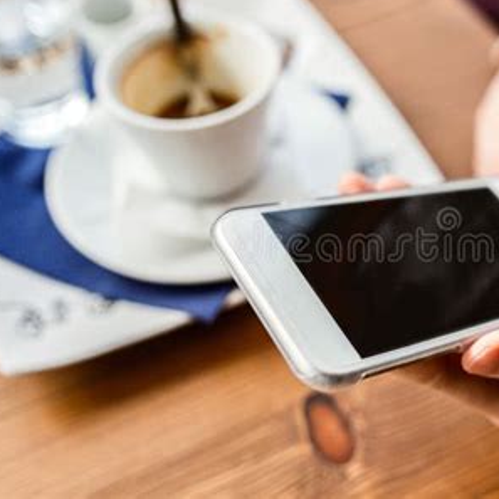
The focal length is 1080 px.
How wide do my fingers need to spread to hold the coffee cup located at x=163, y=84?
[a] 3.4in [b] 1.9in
a
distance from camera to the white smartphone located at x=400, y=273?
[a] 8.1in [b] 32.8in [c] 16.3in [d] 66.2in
c
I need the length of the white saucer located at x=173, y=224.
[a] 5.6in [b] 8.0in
a
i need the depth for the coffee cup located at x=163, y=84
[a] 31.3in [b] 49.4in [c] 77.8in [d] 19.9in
d
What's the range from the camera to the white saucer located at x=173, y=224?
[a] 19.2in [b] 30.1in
a
